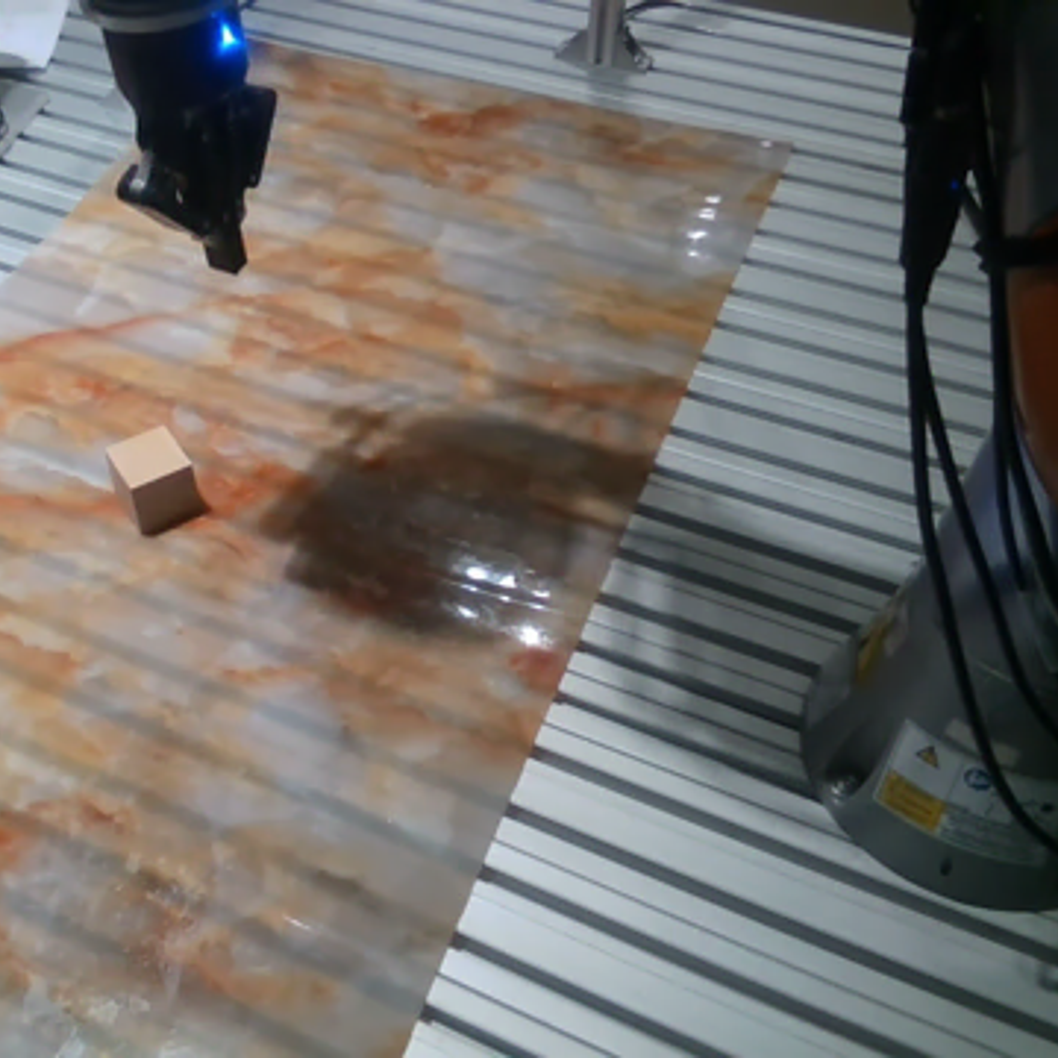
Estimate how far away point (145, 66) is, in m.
0.711
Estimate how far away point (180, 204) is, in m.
0.764
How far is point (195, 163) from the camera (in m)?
0.766
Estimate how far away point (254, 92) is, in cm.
80.3
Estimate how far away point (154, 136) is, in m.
0.743
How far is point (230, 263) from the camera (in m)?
0.827
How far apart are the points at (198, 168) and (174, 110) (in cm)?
4.2
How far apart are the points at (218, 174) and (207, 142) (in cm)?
2.6
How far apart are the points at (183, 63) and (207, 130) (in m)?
0.050
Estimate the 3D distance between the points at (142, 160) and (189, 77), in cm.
5.6
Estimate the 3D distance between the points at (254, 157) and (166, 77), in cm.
10.6
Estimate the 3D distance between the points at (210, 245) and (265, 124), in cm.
7.9
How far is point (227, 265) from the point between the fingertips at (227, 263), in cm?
1.4
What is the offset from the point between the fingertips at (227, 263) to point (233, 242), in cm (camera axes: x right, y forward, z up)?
0.5, -1.0, 1.1
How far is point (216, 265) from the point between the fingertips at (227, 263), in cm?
2.0
